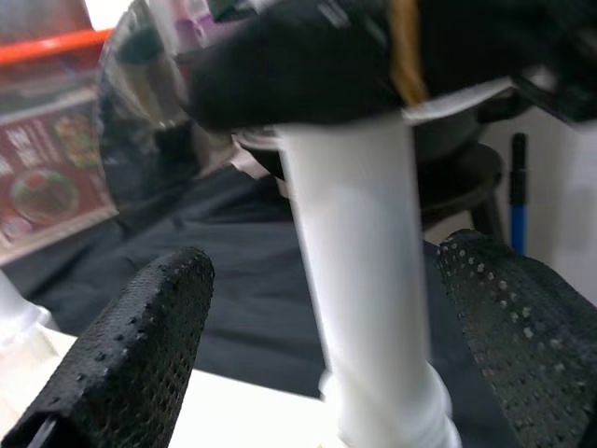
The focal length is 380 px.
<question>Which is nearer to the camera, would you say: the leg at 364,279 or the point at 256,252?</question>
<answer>leg at 364,279</answer>
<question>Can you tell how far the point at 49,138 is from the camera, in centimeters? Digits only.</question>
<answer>59.7</answer>
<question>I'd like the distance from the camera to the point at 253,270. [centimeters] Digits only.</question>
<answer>35.2</answer>
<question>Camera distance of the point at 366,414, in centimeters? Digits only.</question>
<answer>13.7</answer>
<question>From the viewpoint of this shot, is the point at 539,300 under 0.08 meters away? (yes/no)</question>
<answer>yes</answer>
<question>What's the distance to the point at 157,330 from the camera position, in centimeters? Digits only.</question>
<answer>6.5</answer>
